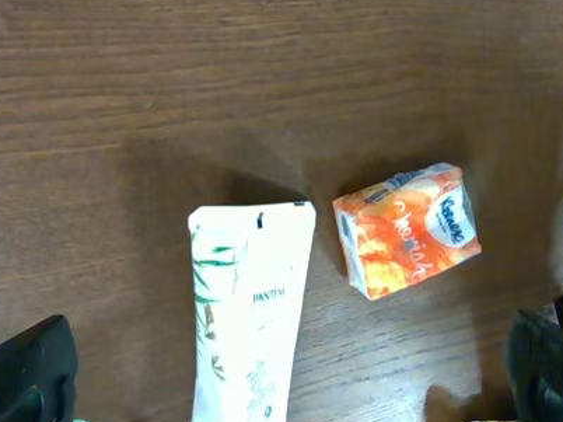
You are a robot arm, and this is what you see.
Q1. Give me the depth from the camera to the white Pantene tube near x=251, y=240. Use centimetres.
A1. 20.7

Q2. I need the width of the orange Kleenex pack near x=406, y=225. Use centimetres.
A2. 7.6

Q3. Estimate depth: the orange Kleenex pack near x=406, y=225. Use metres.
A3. 0.235

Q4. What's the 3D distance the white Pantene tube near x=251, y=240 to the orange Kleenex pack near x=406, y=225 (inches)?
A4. 3.3

